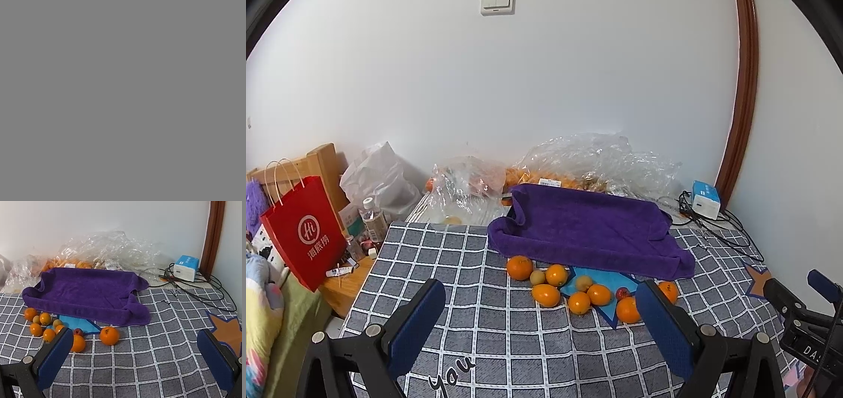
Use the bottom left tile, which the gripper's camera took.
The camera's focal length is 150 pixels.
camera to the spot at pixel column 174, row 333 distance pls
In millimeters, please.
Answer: 326 mm
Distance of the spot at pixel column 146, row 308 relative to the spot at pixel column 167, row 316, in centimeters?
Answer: 6.3 cm
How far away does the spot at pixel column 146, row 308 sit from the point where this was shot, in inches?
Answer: 14.5 in
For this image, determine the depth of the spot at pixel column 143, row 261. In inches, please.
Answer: 22.7 in
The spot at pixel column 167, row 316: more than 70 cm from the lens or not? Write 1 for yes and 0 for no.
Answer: 0
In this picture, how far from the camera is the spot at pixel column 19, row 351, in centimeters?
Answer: 27.5 cm
